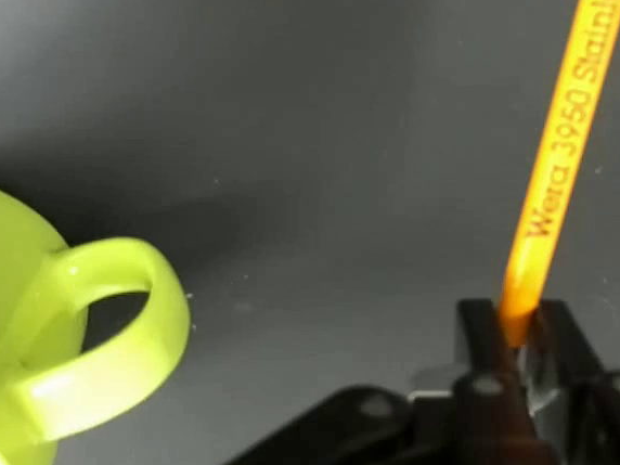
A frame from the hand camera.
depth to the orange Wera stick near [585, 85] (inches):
5.2
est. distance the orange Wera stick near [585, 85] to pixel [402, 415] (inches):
2.5
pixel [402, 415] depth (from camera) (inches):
4.6
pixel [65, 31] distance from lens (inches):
8.9
